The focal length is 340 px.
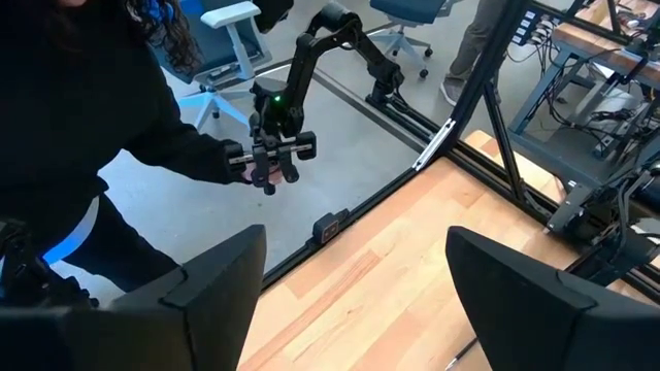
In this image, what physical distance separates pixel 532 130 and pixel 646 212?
1949 mm

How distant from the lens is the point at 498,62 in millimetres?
701

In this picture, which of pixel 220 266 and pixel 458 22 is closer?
pixel 220 266

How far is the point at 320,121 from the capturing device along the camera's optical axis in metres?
2.275

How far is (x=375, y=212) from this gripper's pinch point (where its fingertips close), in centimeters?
65.2

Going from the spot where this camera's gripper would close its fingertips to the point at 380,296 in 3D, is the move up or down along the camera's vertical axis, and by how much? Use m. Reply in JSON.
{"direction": "down", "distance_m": 0.192}

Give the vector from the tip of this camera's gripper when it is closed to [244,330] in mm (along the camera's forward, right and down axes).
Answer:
(-20, -33, 21)

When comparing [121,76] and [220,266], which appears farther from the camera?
[121,76]

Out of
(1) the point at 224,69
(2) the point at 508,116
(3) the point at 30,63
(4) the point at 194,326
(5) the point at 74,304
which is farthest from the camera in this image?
(2) the point at 508,116

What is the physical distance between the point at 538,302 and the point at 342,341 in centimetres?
55.4

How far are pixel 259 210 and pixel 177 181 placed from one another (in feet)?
1.574

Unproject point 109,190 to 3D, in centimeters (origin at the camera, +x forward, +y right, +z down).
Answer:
(171.5, -112.8, 3.3)

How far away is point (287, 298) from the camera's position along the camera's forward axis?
23.71 inches

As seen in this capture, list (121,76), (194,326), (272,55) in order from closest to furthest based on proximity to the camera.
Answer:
(194,326) → (121,76) → (272,55)

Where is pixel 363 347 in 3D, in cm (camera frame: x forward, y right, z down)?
(56.1, 5.9, 27.6)

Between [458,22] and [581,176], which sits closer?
[581,176]

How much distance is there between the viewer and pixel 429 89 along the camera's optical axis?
8.785 feet

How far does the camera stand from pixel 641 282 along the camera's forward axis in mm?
698

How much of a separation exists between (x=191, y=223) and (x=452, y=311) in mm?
1364

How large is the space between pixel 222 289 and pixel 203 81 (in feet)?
6.212

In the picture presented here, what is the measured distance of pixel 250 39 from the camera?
66.16 inches

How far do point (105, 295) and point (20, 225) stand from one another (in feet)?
3.490

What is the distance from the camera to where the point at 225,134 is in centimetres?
205.6

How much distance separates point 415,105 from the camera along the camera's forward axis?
98.62 inches

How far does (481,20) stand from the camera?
2.101 m

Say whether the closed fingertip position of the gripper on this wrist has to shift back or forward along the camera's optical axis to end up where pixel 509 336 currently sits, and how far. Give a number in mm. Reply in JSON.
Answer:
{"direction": "back", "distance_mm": 33}

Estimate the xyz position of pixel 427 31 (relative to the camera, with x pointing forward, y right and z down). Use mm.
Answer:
(3377, 1004, -1545)
